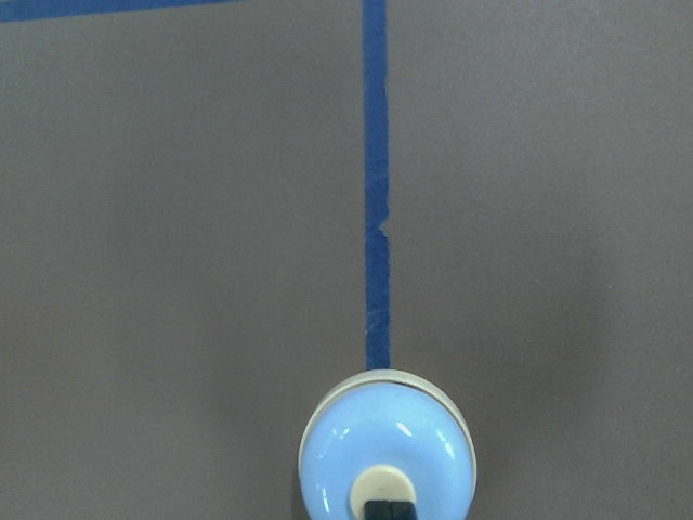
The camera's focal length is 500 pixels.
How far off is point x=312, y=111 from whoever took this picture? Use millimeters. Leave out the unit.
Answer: 207
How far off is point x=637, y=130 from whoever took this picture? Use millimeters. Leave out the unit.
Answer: 191
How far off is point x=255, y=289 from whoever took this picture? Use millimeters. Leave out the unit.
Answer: 206
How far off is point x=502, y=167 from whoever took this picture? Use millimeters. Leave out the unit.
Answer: 196
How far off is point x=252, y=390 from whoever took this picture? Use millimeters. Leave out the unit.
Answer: 205
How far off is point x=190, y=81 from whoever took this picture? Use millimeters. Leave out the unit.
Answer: 214
